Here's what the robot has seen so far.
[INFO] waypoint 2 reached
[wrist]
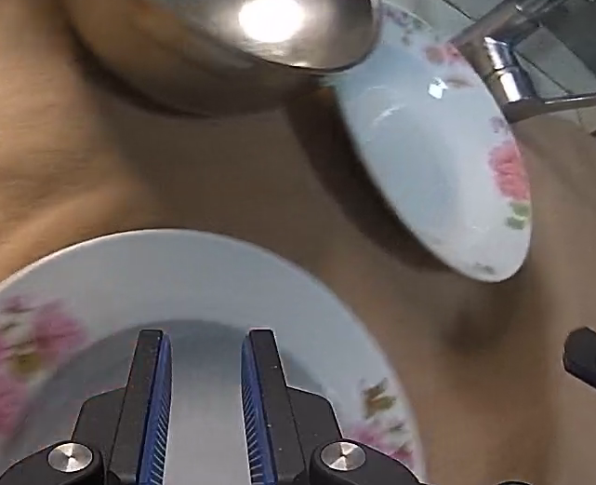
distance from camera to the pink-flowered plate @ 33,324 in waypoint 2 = 15.3 centimeters.
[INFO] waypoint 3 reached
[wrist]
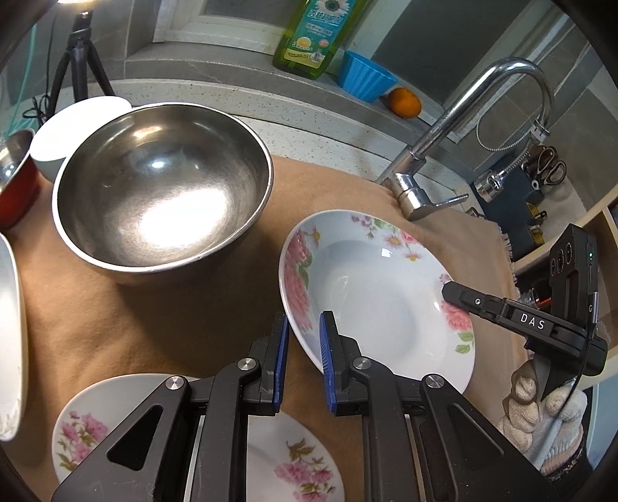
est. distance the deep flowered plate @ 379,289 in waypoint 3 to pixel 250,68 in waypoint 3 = 35.7 centimeters.
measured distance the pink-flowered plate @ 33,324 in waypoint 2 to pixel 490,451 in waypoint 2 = 26.8 centimeters.
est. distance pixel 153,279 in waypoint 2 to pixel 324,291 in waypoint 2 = 7.0 centimeters.
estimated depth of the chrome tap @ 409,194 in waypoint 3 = 28.7 centimeters.
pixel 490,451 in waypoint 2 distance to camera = 31.0 centimeters.
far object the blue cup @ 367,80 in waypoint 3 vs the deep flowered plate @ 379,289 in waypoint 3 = The blue cup.
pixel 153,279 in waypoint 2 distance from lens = 18.5 centimeters.
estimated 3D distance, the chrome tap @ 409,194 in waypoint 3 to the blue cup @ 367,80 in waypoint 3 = 22.2 centimeters.
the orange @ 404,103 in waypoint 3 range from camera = 36.4 centimeters.
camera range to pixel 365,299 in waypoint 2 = 28.0 centimeters.
